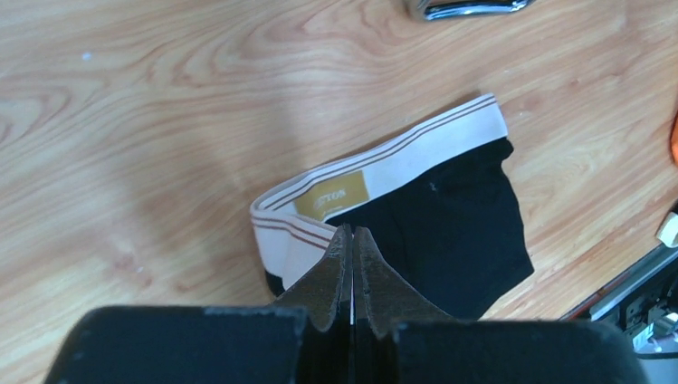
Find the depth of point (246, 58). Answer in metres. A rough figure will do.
0.22
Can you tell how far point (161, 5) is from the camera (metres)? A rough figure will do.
0.20
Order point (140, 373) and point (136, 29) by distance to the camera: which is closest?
point (140, 373)
